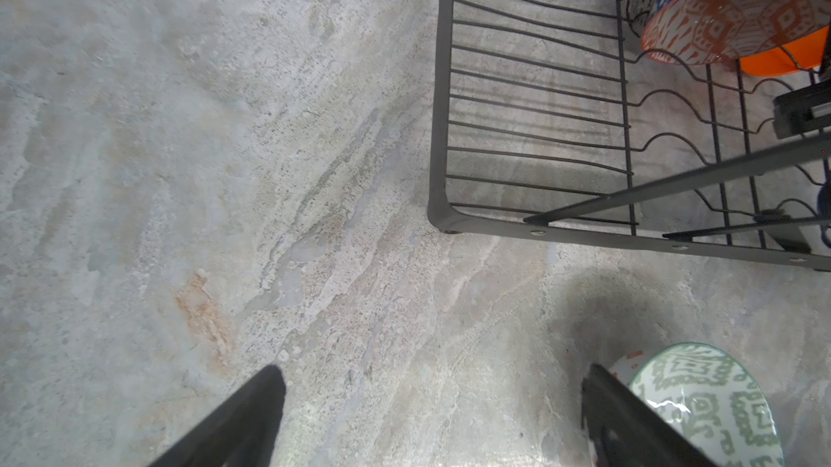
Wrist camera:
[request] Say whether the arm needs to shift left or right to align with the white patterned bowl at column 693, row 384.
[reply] right
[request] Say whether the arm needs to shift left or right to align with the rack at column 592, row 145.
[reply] right
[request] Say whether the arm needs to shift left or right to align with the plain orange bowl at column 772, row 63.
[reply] right
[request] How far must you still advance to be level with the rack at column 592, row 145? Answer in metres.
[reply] 0.181 metres
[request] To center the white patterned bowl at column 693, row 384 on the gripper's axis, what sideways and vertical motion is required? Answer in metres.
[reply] 0.177 metres right / 0.110 metres down
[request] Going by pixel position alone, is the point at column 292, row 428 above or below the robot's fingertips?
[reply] below
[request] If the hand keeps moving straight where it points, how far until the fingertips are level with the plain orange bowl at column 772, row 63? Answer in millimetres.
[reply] 248 millimetres
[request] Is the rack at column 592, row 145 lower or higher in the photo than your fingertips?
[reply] higher
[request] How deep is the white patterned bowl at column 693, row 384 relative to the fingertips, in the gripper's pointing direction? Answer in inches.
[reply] 2.8 inches
